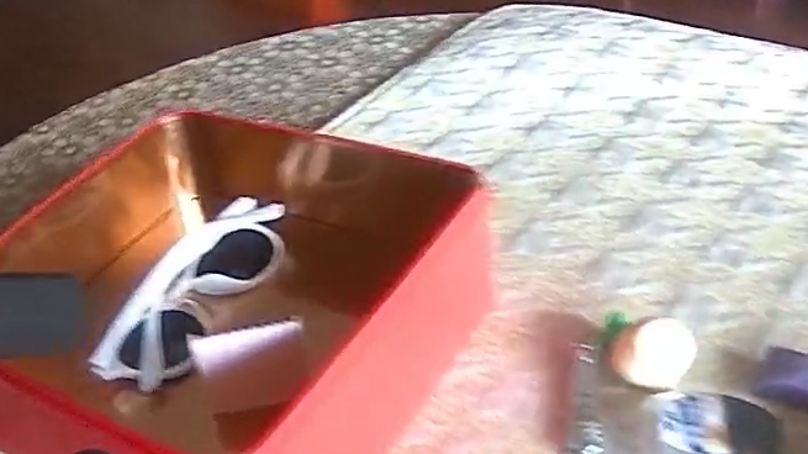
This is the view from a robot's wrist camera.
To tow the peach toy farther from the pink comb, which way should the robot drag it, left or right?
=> right
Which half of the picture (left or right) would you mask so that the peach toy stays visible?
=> left
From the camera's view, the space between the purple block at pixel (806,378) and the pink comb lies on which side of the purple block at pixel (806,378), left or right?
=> left
